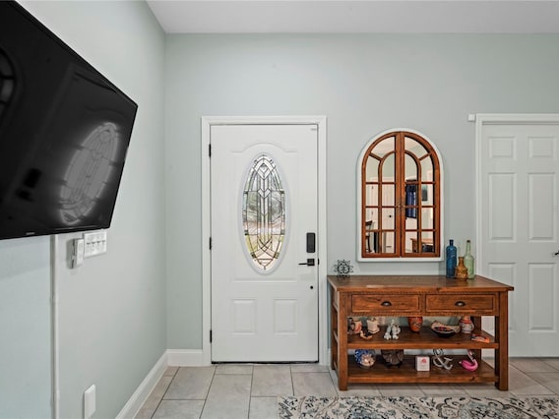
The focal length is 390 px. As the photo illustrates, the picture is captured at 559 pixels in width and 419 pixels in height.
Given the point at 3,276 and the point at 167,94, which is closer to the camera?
the point at 3,276

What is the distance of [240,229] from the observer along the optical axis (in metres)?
3.23

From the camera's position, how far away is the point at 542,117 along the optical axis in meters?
3.25

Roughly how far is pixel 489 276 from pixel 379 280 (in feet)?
3.46

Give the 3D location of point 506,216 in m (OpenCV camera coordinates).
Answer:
(1.92, 0.06, 3.32)

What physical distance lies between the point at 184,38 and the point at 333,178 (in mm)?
1683

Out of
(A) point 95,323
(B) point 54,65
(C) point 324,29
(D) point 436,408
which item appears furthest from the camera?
(C) point 324,29

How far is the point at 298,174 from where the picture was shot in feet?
10.6

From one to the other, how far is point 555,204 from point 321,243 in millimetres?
2018

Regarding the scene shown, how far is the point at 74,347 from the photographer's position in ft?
5.67

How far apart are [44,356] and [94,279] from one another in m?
0.47

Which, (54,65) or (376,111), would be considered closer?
(54,65)

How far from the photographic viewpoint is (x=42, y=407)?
1.49 meters

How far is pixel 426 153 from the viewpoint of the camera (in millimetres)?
3207

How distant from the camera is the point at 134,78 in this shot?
247cm

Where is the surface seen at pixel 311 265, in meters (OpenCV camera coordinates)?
(0.26, 0.46, 3.22)

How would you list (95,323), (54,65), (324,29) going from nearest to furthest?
(54,65) < (95,323) < (324,29)

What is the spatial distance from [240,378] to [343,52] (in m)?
2.72

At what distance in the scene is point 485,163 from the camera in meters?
3.29

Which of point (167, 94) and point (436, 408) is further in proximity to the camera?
point (167, 94)

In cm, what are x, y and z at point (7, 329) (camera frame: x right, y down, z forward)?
(-91, 40, 128)

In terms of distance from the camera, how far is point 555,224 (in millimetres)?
3324

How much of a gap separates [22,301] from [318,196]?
2264mm
